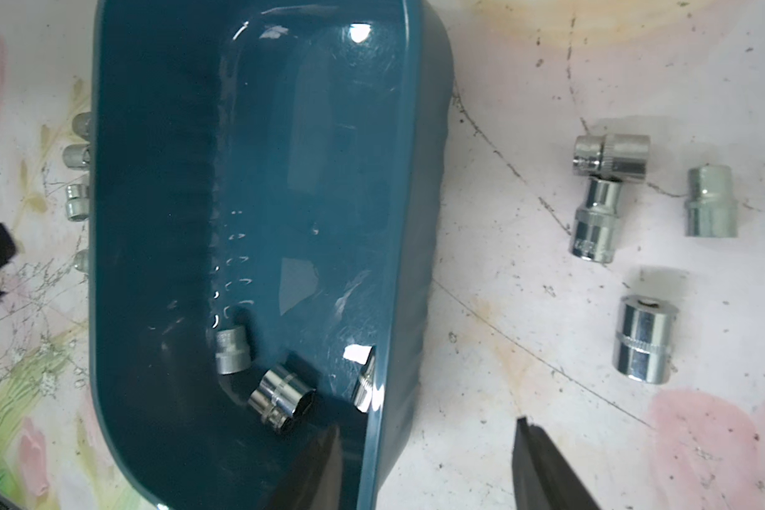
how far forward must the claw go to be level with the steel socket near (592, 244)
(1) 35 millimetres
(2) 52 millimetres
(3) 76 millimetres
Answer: 3
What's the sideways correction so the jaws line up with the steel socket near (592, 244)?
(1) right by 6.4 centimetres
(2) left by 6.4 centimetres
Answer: 1
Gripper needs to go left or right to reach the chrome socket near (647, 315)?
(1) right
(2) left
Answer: 1
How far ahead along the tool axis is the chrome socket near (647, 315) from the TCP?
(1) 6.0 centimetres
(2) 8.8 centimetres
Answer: 1
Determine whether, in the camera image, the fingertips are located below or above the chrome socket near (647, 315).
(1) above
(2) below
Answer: 2
